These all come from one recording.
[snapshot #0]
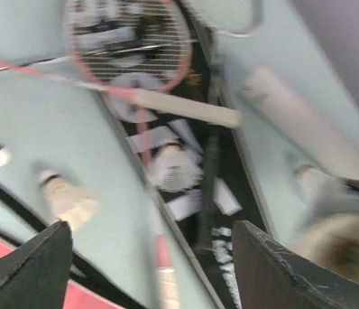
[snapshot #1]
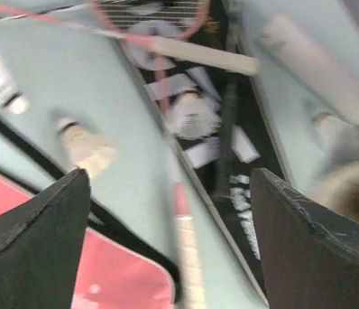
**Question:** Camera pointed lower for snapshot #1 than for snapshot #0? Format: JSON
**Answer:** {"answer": "yes"}

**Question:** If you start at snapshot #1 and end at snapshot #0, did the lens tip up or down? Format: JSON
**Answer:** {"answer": "up"}

